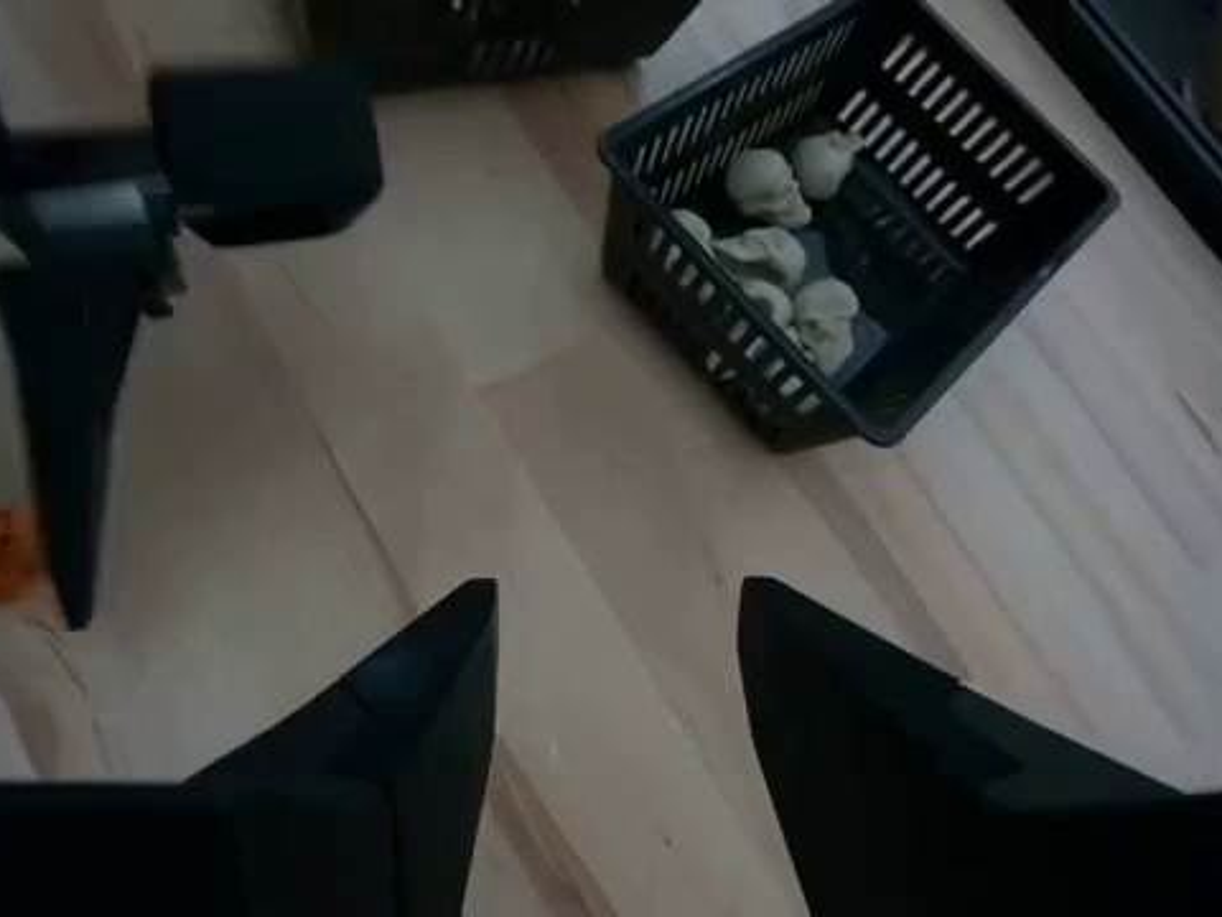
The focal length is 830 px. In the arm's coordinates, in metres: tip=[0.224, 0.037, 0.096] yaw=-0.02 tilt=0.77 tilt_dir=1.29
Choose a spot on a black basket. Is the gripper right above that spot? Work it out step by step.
Black basket: pixel (973, 202)
Going straight down, the gripper lands at: (482, 694)
Error right in the image ≈ 0.173 m
Error up in the image ≈ 0.175 m
Image right, in the arm's axes = (cos(yaw), sin(yaw)) = (cos(-0.02), sin(-0.02)) = (1.000, -0.020)
Image up, in the arm's axes = (-sin(yaw), cos(yaw)) = (0.020, 1.000)
Move = error right * image right + error up * image up = 0.173 * (1.000, -0.020) + 0.175 * (0.020, 1.000) = (0.176, 0.172) m
Target = tip + move = (0.224, 0.037) + (0.176, 0.172) = (0.400, 0.209) m
Length of the move = sqrt(0.176^2 + 0.172^2) = 0.246 m
Lined up (within 0.02 m)? 0.246 >= 0.02, so no
